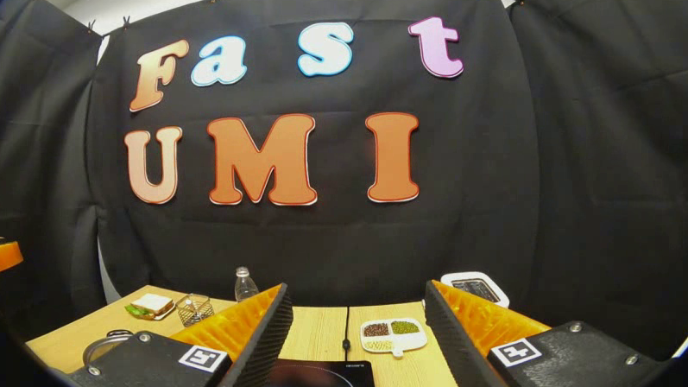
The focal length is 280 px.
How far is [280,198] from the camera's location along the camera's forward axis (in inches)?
33.11

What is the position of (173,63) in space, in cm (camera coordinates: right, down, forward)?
(-66.1, -53.8, 79.7)

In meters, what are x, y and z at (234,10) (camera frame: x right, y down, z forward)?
(-0.443, -0.790, 0.791)

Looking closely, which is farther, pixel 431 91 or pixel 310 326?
pixel 431 91

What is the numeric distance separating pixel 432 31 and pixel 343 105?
461 mm

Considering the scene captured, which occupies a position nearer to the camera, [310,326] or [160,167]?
[310,326]

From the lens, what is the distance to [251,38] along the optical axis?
31.49 inches

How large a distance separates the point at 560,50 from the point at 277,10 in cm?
105.3

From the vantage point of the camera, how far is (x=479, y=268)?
841 mm

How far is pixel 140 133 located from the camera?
81.0 cm

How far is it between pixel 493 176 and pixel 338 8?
86.8 centimetres

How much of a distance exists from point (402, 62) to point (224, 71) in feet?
2.01

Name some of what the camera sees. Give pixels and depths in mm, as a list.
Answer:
- sandwich plate (150,307): 608 mm

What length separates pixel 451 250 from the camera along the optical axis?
85.1 centimetres

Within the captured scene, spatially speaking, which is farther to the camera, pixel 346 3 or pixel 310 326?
pixel 346 3

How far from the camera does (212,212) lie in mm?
851

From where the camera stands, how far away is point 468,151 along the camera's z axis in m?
0.81

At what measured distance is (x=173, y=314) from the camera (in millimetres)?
656
